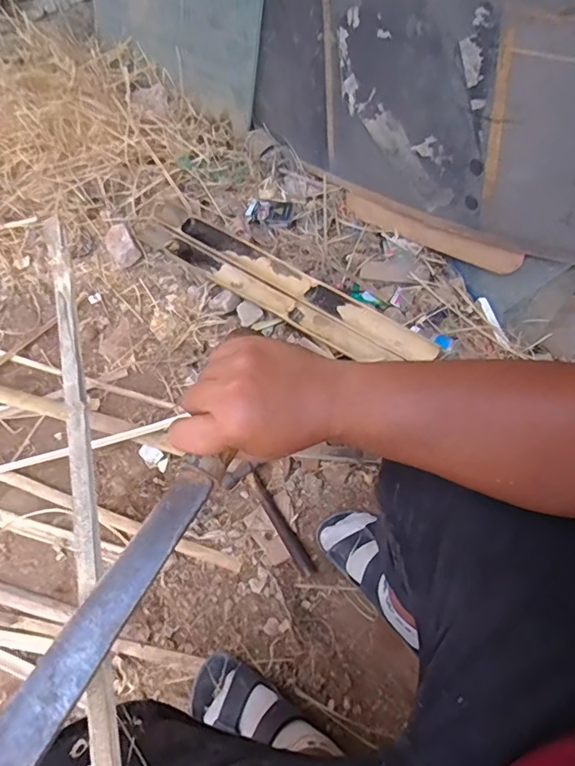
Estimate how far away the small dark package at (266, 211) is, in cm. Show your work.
Opposite edges: (245, 211), (293, 216)
Actual span ≈ 11.1 cm
Span in the image = √((293 − 245)² + (216 − 211)²) = 48 px
Focal length ≈ 500 px
Distance = focal length × actual span ÷ span in the image = 500 × 11.1 ÷ 48 = 115.6 cm
